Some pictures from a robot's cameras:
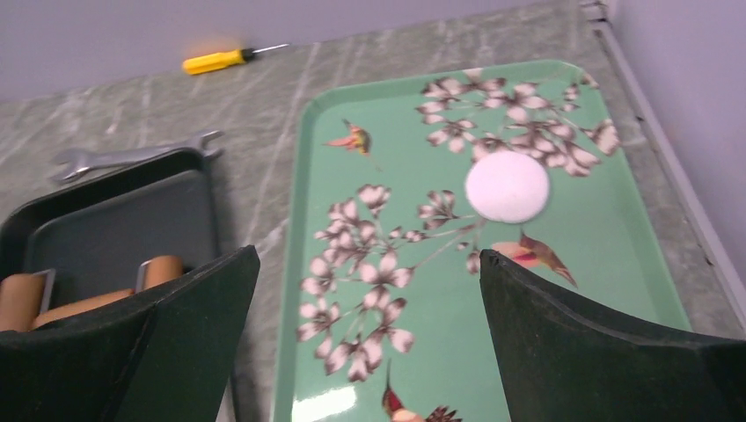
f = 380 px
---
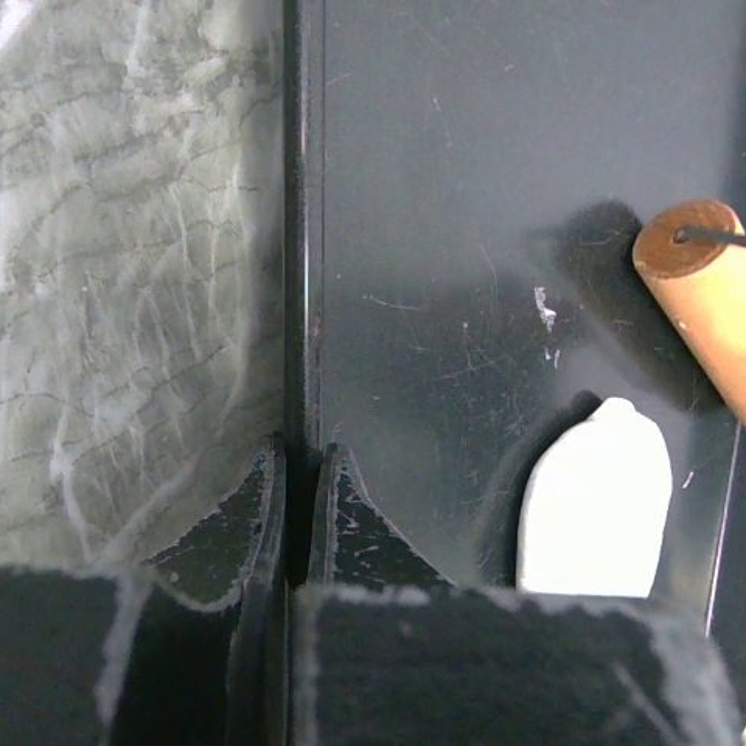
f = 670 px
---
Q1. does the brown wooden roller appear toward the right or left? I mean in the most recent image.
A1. Right

